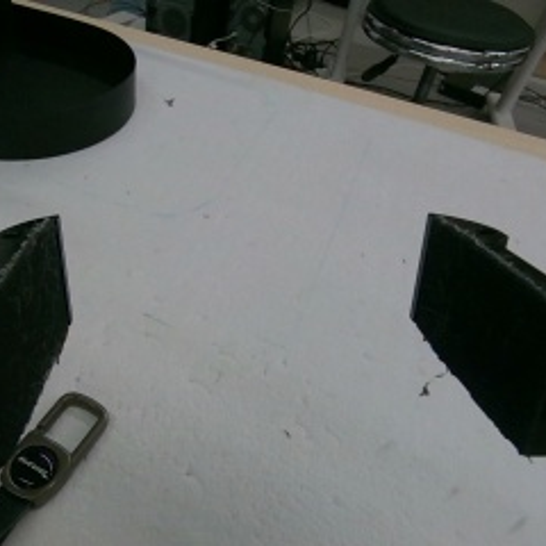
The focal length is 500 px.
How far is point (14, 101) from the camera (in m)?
0.345
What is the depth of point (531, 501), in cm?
17.9
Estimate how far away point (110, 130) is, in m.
0.328
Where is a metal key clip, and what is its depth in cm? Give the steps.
Pixel: (39, 467)
Edges: (17, 495), (91, 399)
Size in the image = sqrt((91 - 17)^2 + (495 - 399)^2) = 121 px
True size: about 4.2 cm
Distance = focal length * true size / size in the image = 500 * 4.2 / 121 = 17.4 cm
